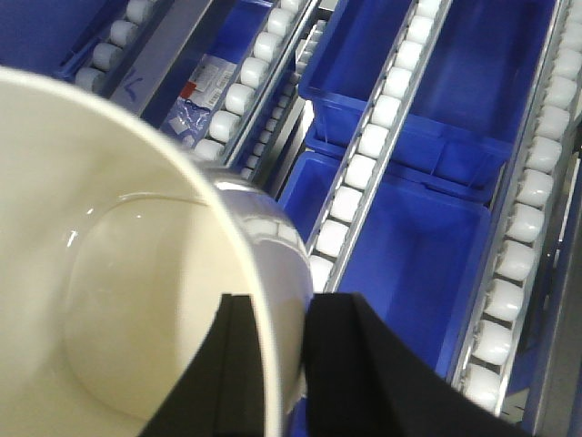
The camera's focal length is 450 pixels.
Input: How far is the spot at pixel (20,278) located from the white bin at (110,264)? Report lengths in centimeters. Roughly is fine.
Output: 3 centimeters
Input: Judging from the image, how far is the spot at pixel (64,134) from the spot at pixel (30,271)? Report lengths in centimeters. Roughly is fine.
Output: 6 centimeters
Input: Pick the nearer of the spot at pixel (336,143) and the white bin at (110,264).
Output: the white bin at (110,264)
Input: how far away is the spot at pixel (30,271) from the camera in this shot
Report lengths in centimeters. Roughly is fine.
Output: 16 centimeters
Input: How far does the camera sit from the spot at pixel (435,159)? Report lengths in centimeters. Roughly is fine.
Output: 73 centimeters
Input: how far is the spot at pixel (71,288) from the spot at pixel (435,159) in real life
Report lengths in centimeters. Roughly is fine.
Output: 65 centimeters
